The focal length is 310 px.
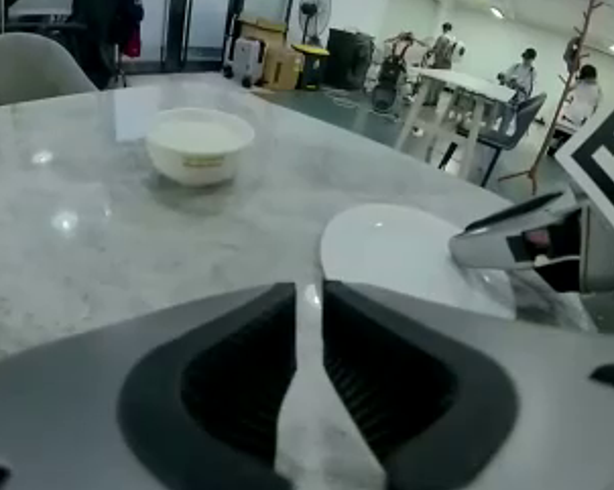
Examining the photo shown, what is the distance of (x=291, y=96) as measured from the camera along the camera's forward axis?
3048 millimetres

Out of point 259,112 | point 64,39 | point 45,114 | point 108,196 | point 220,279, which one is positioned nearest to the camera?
point 220,279

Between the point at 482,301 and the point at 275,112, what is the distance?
1.314 feet

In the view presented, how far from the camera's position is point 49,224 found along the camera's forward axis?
18.9 centimetres

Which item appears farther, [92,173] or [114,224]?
[92,173]

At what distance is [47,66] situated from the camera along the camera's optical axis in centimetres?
45.5

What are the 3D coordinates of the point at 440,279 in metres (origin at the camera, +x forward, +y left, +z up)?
(0.229, -0.099, -0.030)

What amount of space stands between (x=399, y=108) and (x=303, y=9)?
190.6 centimetres

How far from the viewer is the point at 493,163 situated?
1.928 m

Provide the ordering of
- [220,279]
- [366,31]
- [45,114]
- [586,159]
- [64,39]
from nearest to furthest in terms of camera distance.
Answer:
1. [586,159]
2. [220,279]
3. [45,114]
4. [64,39]
5. [366,31]

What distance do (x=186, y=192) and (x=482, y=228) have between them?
0.818 ft

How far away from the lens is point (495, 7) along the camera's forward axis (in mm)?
3978

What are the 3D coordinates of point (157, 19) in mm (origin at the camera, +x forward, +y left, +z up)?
(2371, 1613, 2226)

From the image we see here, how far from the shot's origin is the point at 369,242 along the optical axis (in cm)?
24.5

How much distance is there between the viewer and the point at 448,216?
315 millimetres

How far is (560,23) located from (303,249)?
268.79 inches

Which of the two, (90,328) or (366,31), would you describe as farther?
(366,31)

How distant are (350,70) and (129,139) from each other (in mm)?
4067

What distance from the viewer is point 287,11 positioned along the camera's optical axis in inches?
134.24

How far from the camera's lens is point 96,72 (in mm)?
1256

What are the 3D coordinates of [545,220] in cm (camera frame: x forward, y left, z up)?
(17.8, -15.8, 0.5)

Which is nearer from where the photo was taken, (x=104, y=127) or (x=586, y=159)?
(x=586, y=159)

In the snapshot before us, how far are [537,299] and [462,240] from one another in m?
0.087
